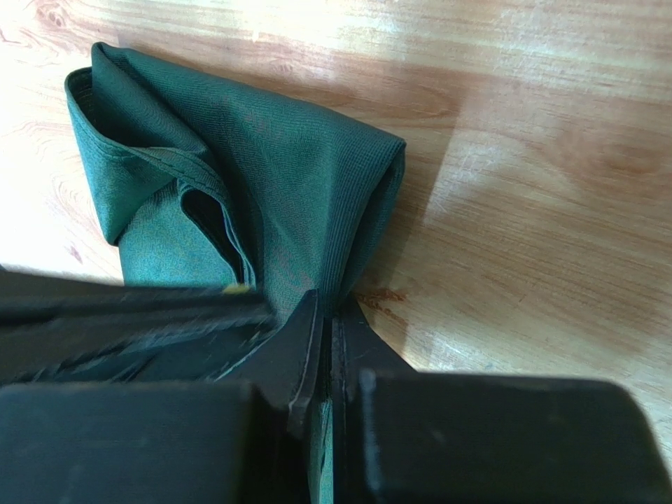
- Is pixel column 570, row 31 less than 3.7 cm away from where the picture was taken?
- No
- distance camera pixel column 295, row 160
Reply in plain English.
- The distance between the camera and pixel column 295, row 160 comes out to 13.1 cm.
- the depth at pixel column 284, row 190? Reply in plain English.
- The distance between the camera and pixel column 284, row 190 comes out to 14.2 cm.
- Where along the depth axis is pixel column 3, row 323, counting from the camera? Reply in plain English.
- Along the camera's viewing axis, pixel column 3, row 323 is 9.3 cm out.
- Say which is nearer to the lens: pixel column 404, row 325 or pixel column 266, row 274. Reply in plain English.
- Of pixel column 404, row 325 and pixel column 266, row 274, the camera is closer to pixel column 404, row 325.
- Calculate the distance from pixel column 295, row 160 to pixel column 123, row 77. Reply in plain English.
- Between pixel column 295, row 160 and pixel column 123, row 77, the distance is 8.3 cm.
